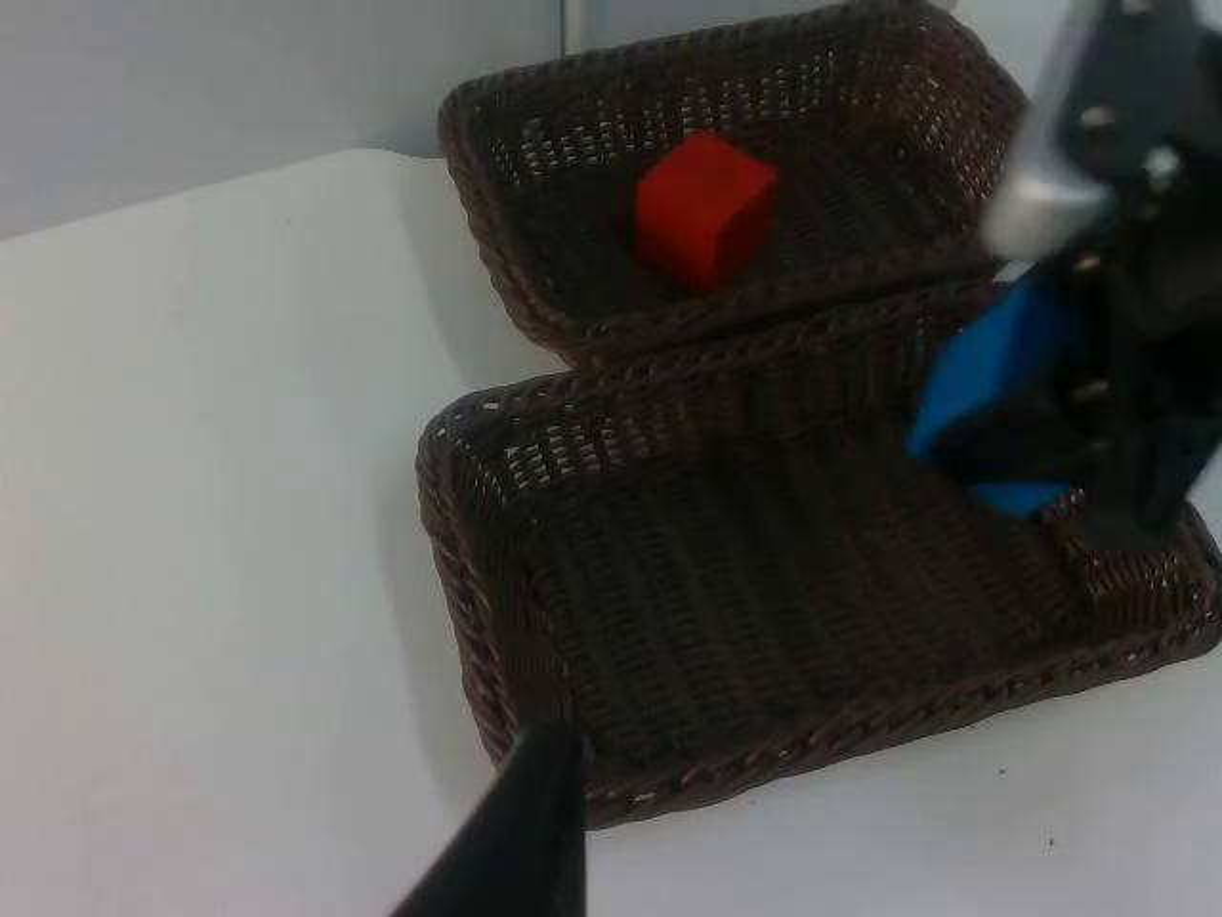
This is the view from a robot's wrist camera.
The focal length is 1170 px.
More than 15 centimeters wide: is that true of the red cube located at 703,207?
no
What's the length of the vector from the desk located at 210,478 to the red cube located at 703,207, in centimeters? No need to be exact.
Roughly 26 centimeters in a straight line.
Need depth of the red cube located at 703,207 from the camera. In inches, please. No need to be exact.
The camera is 22 inches from the red cube located at 703,207.
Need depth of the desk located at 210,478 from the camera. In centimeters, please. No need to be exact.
Its depth is about 55 centimeters.
